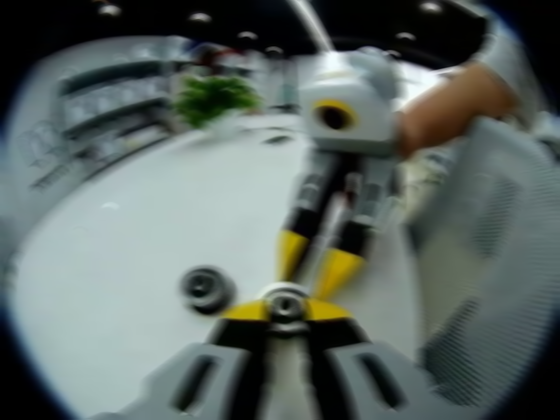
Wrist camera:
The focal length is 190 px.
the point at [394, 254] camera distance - 17 cm
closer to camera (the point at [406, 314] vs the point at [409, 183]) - the point at [406, 314]
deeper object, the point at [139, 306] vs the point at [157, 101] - the point at [157, 101]
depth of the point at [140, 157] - 73 cm
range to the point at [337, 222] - 23 cm
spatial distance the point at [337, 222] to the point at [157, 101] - 281 cm
